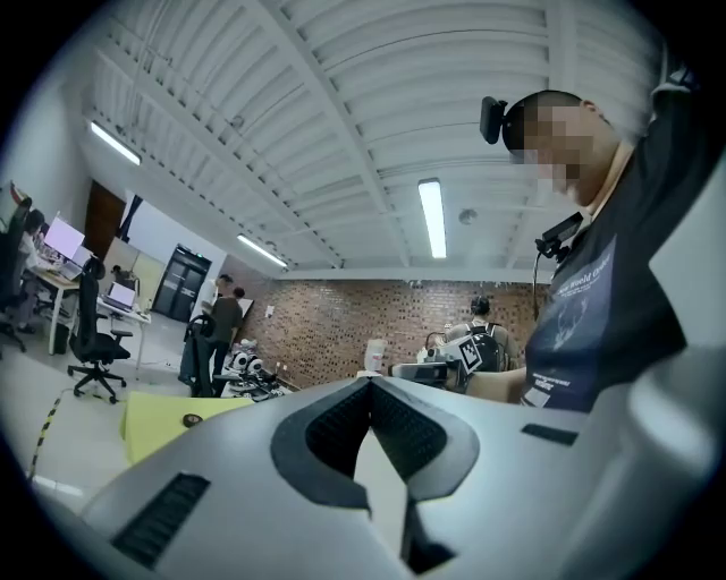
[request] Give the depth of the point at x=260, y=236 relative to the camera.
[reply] Roughly 332.3 cm.
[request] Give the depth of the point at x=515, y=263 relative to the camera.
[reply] Roughly 230.1 cm.
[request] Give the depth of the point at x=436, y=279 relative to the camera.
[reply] Roughly 275.6 cm.
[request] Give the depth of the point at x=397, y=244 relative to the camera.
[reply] Roughly 250.4 cm.
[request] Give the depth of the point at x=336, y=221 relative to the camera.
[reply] Roughly 244.5 cm.
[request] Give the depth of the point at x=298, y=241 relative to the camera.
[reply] Roughly 337.2 cm.
